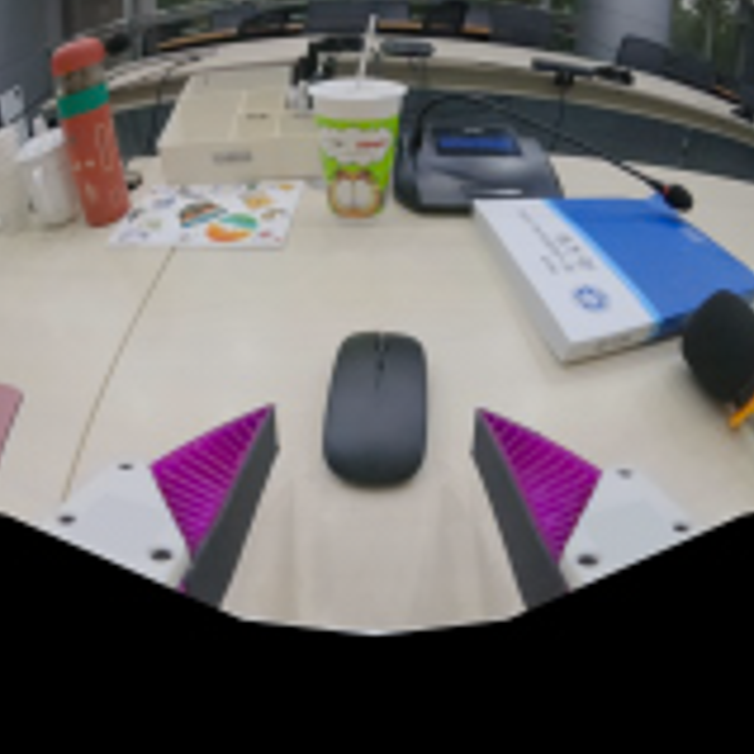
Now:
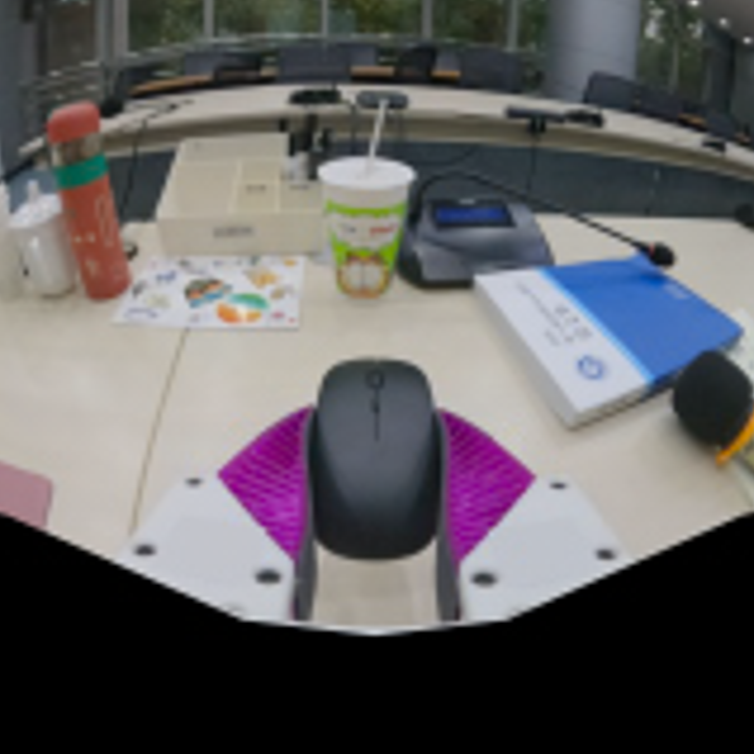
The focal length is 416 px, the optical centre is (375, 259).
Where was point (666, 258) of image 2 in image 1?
[684, 201]
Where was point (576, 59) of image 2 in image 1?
[609, 20]
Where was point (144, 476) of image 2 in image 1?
[107, 384]
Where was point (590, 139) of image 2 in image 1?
[618, 97]
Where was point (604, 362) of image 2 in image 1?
[606, 294]
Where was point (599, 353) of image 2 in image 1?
[602, 284]
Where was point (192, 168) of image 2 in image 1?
[198, 99]
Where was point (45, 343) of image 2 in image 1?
[40, 267]
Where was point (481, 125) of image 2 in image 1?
[506, 75]
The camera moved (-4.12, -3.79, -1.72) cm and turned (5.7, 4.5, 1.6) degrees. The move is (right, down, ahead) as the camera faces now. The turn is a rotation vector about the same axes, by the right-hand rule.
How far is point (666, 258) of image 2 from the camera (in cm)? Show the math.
Same point in image 1: (684, 201)
Lens distortion: too large to triangulate
Estimated depth ≈ 44.4 cm
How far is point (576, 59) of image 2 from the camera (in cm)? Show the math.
Same point in image 1: (609, 20)
Lens distortion: too large to triangulate
Estimated depth ≈ 323.8 cm
